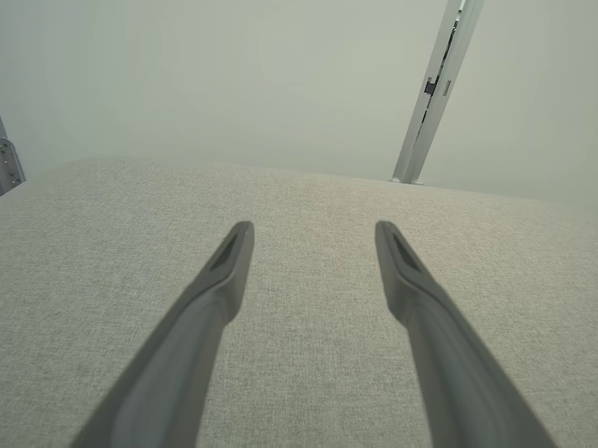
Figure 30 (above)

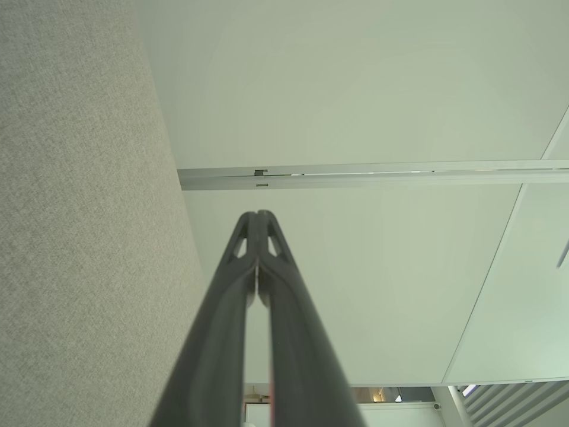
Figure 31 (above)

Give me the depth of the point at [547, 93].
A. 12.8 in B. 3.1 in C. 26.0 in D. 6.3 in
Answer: C.
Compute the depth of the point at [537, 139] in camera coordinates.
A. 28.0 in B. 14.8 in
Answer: A.
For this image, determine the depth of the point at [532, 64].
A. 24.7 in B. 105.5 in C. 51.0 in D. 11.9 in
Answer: A.
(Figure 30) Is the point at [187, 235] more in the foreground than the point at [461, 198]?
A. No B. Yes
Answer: B.
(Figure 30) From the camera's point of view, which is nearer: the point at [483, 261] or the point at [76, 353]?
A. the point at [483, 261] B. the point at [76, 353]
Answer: B.
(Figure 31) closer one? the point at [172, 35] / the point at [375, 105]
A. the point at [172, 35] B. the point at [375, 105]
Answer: A.
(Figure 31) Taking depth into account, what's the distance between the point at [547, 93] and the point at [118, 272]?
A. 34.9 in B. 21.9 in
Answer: A.
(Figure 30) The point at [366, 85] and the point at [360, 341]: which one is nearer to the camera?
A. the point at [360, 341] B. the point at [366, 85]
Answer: A.
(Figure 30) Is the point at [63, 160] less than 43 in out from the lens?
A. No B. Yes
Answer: B.
